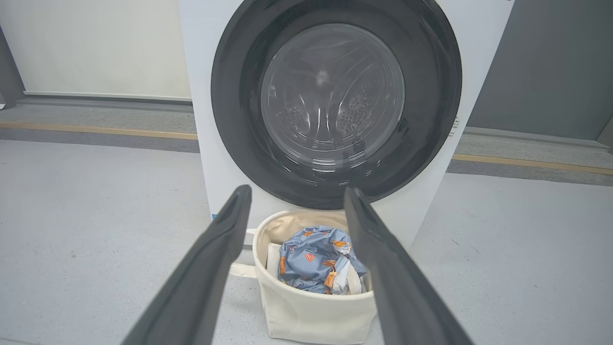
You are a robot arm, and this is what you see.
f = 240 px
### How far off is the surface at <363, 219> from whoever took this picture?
3 in

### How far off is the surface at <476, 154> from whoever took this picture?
49 in

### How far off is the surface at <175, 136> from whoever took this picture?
50 in

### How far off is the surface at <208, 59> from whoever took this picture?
19 in

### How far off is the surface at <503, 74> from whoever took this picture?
52 in

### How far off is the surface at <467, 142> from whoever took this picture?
53 in

